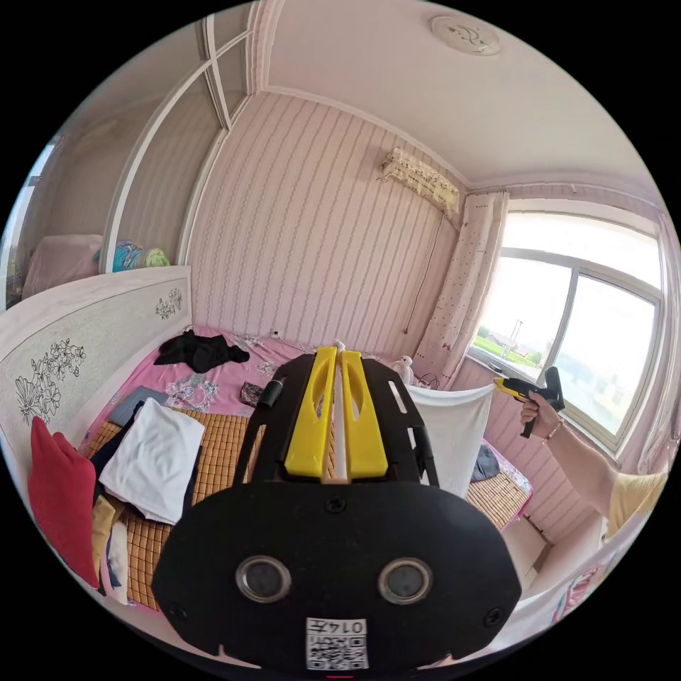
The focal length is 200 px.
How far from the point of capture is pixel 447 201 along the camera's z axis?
1.83 meters

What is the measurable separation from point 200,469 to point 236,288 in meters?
1.77

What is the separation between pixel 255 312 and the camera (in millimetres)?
2032

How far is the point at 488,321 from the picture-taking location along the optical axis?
2.18m

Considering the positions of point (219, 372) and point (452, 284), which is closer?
point (219, 372)

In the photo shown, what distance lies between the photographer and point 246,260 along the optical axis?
179.4cm

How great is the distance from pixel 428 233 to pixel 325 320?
1.74 meters

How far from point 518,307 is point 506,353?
0.58 meters

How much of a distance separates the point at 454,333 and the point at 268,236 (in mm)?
2463

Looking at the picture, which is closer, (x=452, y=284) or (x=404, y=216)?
(x=404, y=216)

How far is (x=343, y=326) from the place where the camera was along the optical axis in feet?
7.88

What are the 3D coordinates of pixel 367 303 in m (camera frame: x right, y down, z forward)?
(0.294, -0.508, 2.376)

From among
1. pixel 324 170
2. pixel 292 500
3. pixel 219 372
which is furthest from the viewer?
pixel 324 170

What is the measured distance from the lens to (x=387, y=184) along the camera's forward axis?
179.7 centimetres

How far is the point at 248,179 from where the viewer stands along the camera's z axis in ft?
4.70

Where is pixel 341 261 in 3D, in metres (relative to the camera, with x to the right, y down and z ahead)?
(-0.022, -0.925, 2.071)

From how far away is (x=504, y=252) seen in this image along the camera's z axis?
193.6 cm

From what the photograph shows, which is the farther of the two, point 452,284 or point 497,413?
point 452,284

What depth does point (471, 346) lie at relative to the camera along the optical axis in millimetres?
2353

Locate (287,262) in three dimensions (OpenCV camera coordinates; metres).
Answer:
(-0.581, -0.869, 1.916)

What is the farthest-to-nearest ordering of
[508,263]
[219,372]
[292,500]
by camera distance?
[508,263] → [219,372] → [292,500]

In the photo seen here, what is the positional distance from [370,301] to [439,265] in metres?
1.15

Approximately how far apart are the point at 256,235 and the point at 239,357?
1.21 metres
